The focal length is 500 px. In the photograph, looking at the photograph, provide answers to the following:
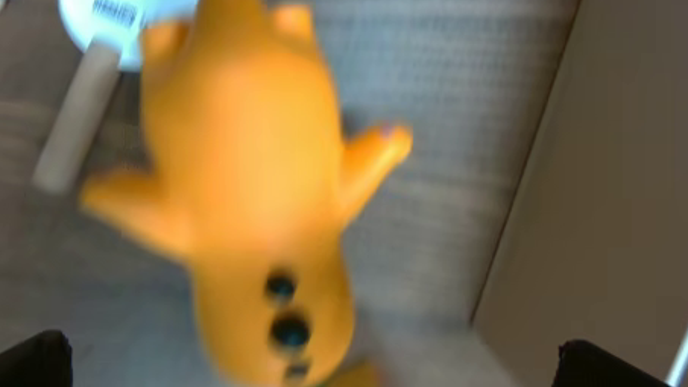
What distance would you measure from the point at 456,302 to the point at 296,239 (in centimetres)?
11.5

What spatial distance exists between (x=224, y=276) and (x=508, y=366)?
5.03 inches

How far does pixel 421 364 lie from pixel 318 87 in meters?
0.157

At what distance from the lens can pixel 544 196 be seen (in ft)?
0.688

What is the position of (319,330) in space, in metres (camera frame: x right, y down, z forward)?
(-0.008, 0.044, 0.160)

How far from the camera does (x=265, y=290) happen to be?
155 mm

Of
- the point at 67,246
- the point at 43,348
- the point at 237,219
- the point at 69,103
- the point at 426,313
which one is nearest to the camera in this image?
the point at 43,348

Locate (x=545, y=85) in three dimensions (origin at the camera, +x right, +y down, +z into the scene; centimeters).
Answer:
(8.9, -4.8, 22.2)

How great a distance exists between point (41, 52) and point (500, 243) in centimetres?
21.4

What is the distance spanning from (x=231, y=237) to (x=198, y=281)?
25mm

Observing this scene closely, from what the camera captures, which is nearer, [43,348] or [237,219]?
[43,348]

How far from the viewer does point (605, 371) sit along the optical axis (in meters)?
0.083

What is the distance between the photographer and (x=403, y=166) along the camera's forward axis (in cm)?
22.1

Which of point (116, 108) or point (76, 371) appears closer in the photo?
point (116, 108)

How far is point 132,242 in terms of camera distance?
0.209m

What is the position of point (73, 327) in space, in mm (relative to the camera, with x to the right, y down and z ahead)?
(-121, 60, 214)

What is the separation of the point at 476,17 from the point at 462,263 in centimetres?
11.1

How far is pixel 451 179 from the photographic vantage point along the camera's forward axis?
0.226 metres

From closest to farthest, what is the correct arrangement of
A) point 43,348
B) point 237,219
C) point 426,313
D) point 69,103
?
point 43,348, point 237,219, point 69,103, point 426,313

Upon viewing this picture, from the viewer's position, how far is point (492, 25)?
0.693ft

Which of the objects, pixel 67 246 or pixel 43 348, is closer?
pixel 43 348

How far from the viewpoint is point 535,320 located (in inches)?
7.83

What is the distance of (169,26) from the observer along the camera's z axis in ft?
0.510
